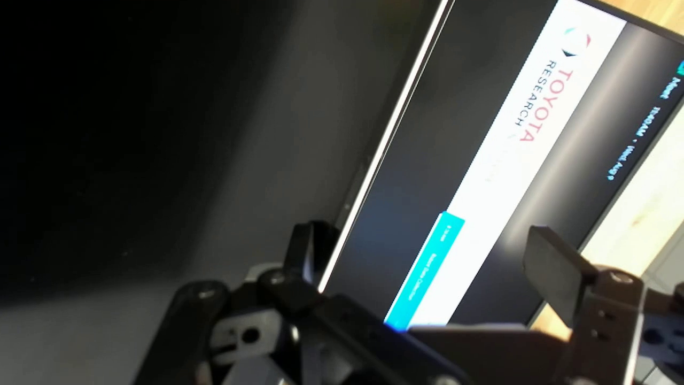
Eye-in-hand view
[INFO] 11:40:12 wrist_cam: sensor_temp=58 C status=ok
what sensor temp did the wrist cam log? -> 58 C
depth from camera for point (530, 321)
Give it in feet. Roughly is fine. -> Around 4 feet.
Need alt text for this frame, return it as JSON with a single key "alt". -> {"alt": "Tilted view of a lit screen beside a large dark surface, with black gripper parts along the bottom edge"}
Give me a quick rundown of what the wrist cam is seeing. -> A lit screen sits at a steep tilt on the right, with a white band, a logo and a teal block on a dark background. Black gripper parts run along the bottom edge, and a large dark surface fills the left side. A bit of light wood-toned surface shows at the right.
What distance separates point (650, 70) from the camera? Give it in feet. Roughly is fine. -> Approximately 4 feet.
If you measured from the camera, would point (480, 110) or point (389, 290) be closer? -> Looks like point (480, 110).
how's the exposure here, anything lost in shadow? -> It's uneven: the left side falls off to near black while the white band on the screen is very bright.
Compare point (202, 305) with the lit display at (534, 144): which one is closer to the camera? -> Point (202, 305) is nearer the lens.
